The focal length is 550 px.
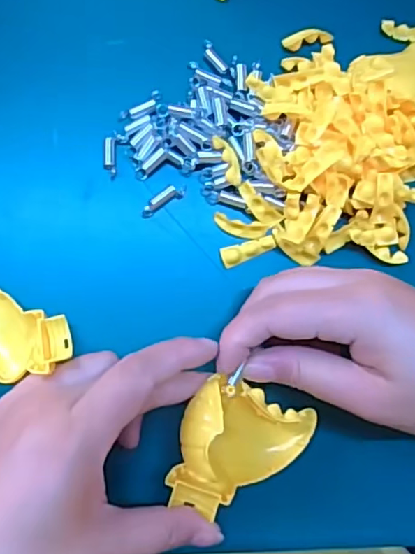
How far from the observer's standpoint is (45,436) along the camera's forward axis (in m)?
0.227

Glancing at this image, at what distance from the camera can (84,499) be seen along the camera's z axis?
23.1cm

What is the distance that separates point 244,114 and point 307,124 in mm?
39

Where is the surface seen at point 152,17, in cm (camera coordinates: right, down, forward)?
(-3.7, -17.3, 35.6)

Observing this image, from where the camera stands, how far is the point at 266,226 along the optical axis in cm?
30.7

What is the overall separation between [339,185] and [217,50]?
13.0 centimetres

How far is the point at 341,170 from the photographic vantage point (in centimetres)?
29.4

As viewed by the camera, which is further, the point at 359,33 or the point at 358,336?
the point at 359,33

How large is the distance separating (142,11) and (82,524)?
0.997ft

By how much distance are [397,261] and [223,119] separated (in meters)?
0.125

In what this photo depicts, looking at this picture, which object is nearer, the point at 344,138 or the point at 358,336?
the point at 358,336

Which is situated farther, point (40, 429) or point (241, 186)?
point (241, 186)

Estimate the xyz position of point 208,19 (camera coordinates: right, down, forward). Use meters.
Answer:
(0.001, -0.165, 0.343)

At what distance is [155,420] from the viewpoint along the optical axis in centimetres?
29.3

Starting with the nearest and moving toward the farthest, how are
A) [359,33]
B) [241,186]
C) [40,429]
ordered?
[40,429], [241,186], [359,33]

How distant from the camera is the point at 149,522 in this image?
0.253 m

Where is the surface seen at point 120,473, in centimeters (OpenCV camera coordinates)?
(-4.4, 9.9, 28.6)

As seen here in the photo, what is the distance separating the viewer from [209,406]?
0.265 metres

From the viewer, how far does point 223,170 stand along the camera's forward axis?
30.0 cm

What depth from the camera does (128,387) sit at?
9.45 inches

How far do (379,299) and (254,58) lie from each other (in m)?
0.186

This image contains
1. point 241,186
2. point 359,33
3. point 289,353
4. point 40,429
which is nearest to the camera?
point 40,429

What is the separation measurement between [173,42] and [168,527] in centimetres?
29.2
